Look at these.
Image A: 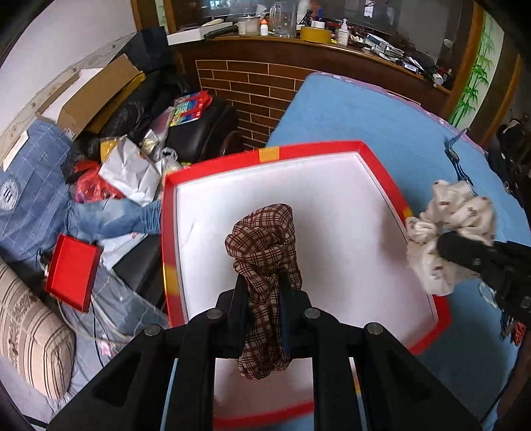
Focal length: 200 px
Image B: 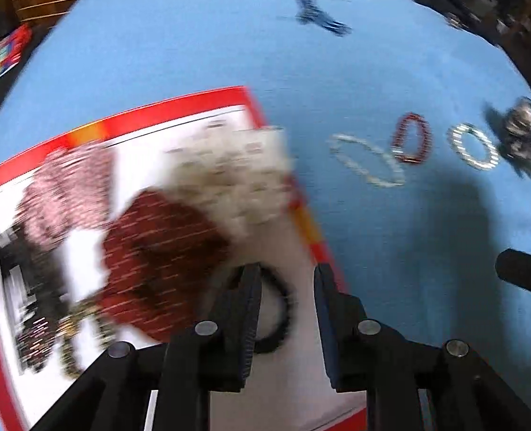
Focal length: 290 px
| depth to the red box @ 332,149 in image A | 24.6 cm |
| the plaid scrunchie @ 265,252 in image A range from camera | 11.2 cm |
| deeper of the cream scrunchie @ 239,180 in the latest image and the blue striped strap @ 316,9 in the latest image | the blue striped strap |
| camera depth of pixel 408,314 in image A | 15.9 cm |
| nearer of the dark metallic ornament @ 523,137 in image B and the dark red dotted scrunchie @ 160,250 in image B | the dark red dotted scrunchie |
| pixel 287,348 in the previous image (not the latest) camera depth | 6.9 cm |
